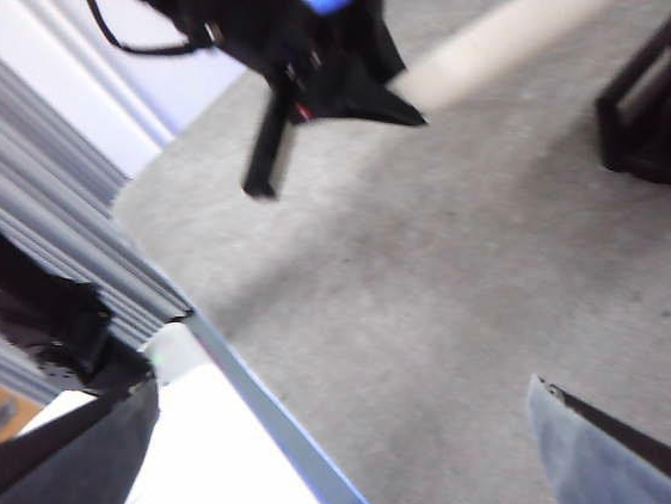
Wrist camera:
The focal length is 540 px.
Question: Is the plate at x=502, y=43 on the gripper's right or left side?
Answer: right

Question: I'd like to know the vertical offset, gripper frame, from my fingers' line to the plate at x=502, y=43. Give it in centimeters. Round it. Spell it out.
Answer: up by nine centimetres

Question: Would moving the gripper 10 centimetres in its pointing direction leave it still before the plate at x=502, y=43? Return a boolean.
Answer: true

